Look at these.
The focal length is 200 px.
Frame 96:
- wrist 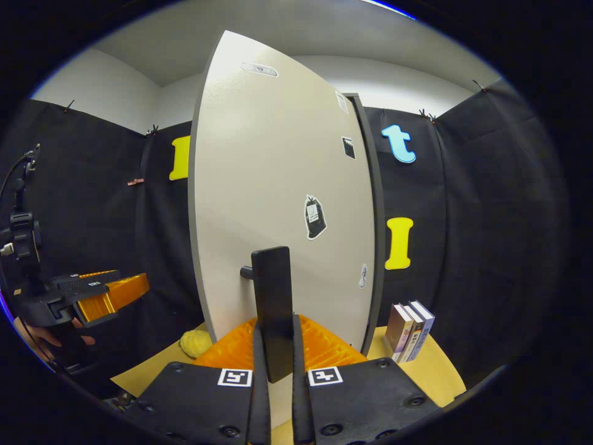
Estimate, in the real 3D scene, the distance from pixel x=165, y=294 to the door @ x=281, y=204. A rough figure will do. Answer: 95 centimeters
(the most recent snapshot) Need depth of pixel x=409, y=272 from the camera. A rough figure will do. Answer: 101 centimeters
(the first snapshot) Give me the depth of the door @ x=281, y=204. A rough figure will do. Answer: 18 centimeters
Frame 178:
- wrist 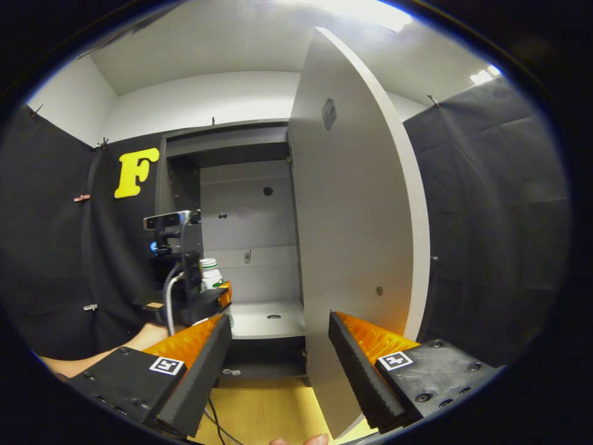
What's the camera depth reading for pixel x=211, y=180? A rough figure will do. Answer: 74 centimeters
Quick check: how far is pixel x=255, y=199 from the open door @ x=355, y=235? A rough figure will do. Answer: 64 centimeters
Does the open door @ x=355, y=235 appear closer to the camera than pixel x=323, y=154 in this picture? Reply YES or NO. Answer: YES
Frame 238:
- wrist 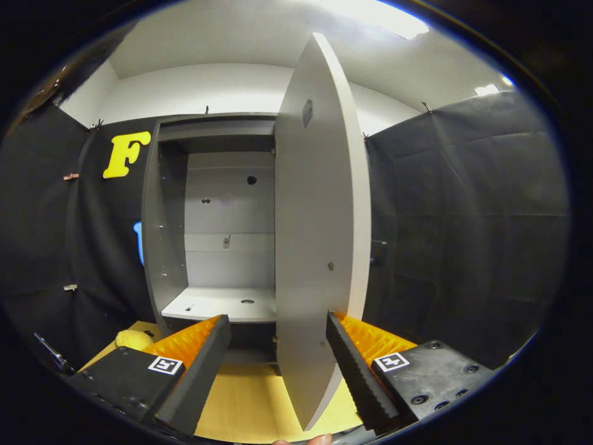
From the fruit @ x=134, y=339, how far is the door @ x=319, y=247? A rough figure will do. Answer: 89 centimeters
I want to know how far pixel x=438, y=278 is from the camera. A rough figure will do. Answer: 78 centimeters
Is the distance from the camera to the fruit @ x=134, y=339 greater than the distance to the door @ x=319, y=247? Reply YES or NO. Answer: YES
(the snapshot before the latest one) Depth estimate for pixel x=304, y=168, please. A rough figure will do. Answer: 37 centimeters
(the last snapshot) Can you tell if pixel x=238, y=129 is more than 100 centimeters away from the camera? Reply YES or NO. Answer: NO
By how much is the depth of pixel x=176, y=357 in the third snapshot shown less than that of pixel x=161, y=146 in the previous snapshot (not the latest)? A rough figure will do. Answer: 35 centimeters
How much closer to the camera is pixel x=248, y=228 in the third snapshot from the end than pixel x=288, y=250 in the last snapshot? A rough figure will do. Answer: 21 centimeters
